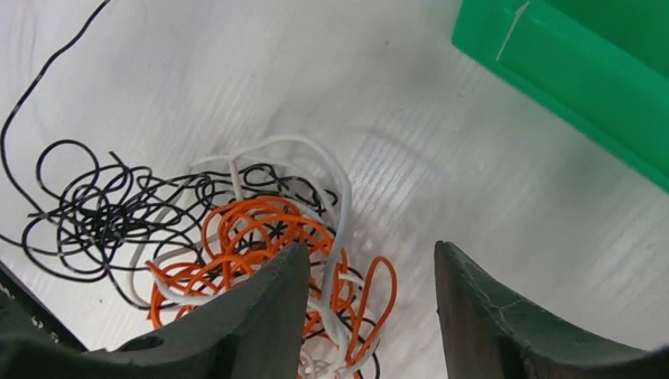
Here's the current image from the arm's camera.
> Depth-wise, which is further back, the surface at (630, 209) or the surface at (267, 141)?
surface at (267, 141)
> Please determine whether the surface at (622, 323) is closer to the camera than the surface at (252, 92). Write 1 for yes and 0 for no.
1
> In this picture, how far from the camera is the surface at (553, 160)? Report lengths in meters.
0.162
> What's the depth to the surface at (612, 295)? Report lengths in meters.
0.159
